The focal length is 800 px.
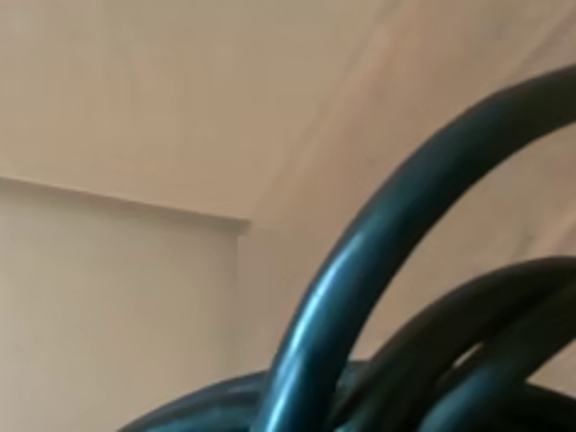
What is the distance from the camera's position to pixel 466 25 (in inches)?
18.73

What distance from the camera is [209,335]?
3.144 ft

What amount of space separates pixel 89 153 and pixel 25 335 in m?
0.23

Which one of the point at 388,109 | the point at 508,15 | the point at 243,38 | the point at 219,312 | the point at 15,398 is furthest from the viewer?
the point at 219,312

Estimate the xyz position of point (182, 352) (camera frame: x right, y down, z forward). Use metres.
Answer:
(-0.123, 0.159, 0.943)

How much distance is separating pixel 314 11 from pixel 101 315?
470 mm

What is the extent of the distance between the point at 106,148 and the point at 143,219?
0.539 ft

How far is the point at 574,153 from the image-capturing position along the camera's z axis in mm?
353

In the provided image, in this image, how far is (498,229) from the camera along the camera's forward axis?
409 mm

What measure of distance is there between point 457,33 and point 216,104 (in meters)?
0.30

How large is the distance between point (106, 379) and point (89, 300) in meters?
0.09

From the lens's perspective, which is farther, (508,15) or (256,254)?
(256,254)

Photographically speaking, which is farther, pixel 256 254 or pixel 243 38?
pixel 256 254

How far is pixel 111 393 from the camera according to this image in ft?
2.96

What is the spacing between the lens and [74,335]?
0.91 metres

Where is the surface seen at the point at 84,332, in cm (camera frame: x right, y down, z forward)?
(-23.0, 13.2, 91.3)

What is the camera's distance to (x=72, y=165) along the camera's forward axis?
2.790 feet

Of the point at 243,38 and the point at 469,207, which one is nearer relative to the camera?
the point at 469,207

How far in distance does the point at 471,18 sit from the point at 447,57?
0.03 m

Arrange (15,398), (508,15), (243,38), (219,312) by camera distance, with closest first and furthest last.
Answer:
(508,15)
(243,38)
(15,398)
(219,312)

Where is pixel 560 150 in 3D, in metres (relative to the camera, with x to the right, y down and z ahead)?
(0.126, -0.030, 0.364)

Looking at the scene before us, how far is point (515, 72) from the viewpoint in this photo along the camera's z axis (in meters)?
0.41

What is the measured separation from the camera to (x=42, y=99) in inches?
29.06
